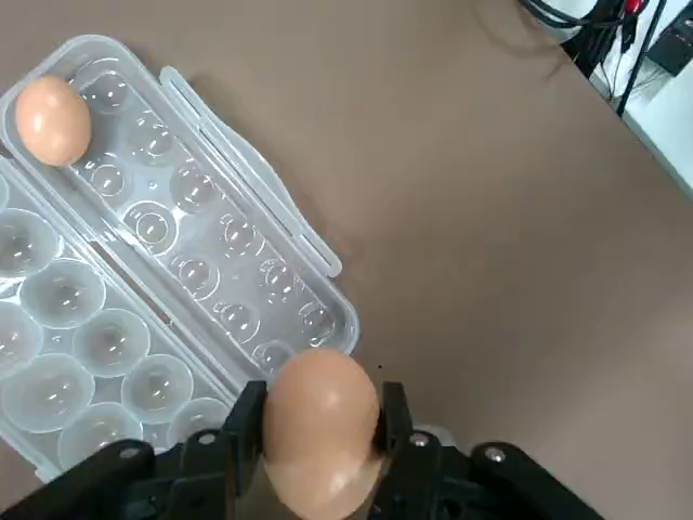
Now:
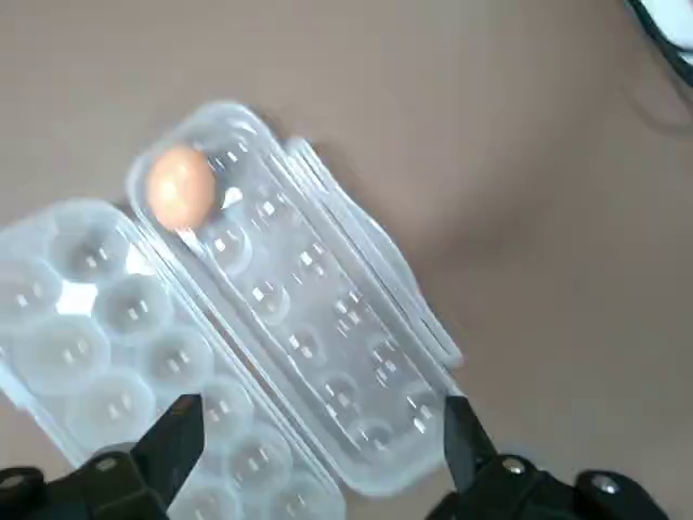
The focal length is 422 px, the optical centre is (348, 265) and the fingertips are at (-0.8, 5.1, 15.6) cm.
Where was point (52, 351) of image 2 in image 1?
out of view
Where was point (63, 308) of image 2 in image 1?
out of view
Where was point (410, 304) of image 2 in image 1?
[291, 221]
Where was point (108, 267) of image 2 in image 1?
out of view
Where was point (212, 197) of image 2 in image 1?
[90, 131]
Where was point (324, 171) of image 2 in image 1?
[196, 98]
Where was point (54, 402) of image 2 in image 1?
out of view
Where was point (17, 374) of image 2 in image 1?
out of view
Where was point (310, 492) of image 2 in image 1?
[215, 413]
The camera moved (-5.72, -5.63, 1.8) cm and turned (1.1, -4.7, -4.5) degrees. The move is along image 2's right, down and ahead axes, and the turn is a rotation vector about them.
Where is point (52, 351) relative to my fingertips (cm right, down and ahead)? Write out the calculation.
Match in image 1: out of view, so can't triangulate
Depth by eye ≈ 27.4 cm
Right of the camera ≈ -19.5 cm
Down from the camera ≈ 5.6 cm
Offset = (right, down, depth) - fingertips = (-19.5, 5.6, 27.4) - (-0.8, 5.1, 15.6) = (-18.7, 0.5, 11.8) cm
If I closed now, would that point be between the fingertips? no
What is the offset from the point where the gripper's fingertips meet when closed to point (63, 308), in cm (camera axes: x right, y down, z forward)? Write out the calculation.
Match in image 1: out of view, so can't triangulate
Depth by eye ≈ 28.0 cm
Right of the camera ≈ -19.2 cm
Down from the camera ≈ 2.8 cm
Offset = (right, down, depth) - fingertips = (-19.2, 2.8, 28.0) - (-0.8, 5.1, 15.6) = (-18.4, -2.3, 12.4) cm
If I closed now, would that point be between the fingertips? no
